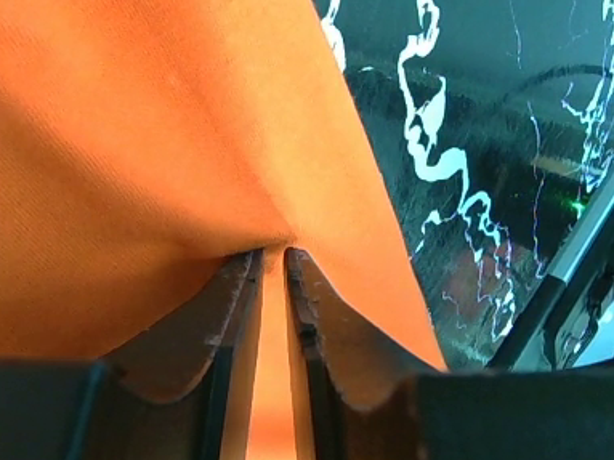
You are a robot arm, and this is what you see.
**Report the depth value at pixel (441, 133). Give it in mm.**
206 mm

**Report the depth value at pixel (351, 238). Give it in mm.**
164 mm

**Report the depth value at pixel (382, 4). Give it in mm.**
154 mm

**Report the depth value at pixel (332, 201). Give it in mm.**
150 mm

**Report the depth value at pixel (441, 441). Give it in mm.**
39 mm

